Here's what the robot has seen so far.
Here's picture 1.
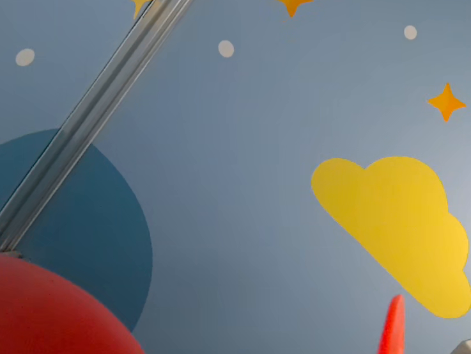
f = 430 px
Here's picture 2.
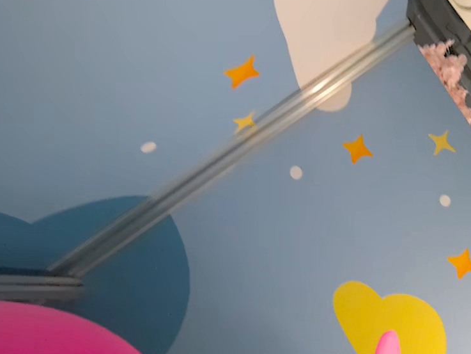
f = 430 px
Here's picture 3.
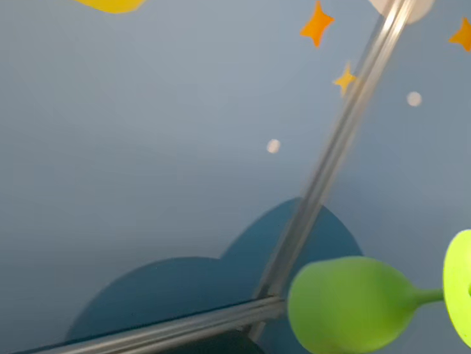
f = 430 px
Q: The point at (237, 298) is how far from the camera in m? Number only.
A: 0.929
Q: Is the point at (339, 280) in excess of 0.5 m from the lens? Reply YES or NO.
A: NO
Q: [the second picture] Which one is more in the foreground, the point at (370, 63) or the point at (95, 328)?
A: point at (95, 328)
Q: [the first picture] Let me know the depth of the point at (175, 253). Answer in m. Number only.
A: 0.796
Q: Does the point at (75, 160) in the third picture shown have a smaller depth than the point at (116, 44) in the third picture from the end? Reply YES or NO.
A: YES
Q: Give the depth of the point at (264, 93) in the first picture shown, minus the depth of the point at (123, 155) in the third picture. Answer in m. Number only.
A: 0.169
